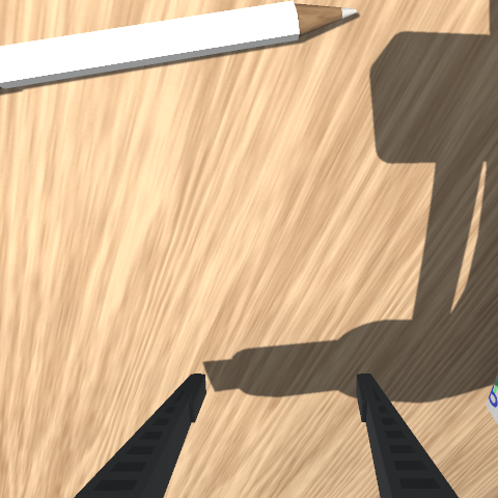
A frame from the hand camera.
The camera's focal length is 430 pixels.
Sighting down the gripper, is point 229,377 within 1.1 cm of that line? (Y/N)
N

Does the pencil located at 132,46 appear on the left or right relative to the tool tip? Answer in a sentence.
Relative to the gripper, the pencil located at 132,46 is on the left.

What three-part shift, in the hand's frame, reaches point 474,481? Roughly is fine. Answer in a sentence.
For the jaws to reach point 474,481, they need to travel 14 cm right, 16 cm down and 12 cm forward.

